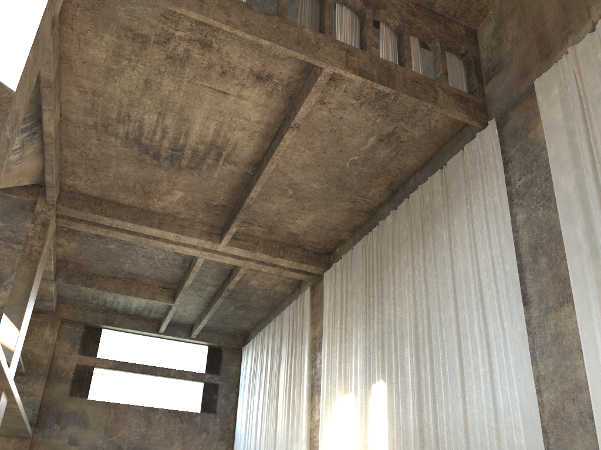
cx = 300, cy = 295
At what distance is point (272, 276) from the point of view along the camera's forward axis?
60.5 feet

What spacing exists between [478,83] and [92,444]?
18.7m

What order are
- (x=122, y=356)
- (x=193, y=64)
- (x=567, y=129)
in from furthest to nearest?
(x=122, y=356), (x=193, y=64), (x=567, y=129)

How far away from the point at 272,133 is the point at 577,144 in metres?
6.29

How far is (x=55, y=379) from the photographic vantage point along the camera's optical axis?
20923 millimetres

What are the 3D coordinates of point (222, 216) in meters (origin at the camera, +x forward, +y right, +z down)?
(14.93, -2.27, -2.26)

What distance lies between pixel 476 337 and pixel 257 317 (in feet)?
45.5

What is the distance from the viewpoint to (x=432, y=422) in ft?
32.4

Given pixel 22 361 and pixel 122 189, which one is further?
pixel 22 361

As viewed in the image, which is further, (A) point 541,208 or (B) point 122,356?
(B) point 122,356

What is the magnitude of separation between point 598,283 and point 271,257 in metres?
10.2

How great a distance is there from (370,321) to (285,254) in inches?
169

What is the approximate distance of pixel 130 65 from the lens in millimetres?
10084

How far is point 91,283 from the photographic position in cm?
1884

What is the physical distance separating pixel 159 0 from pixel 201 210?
692cm

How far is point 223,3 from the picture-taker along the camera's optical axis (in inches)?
341

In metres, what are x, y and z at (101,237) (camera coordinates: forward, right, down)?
(16.37, -6.31, -1.81)

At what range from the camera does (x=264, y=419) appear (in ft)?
62.6

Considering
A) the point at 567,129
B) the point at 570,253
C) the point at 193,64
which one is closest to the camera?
the point at 570,253

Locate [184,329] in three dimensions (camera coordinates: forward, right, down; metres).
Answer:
(23.49, -5.28, 1.59)

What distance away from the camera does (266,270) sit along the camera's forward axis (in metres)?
16.8

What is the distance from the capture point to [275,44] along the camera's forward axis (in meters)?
8.81

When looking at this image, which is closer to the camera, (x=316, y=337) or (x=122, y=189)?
(x=122, y=189)
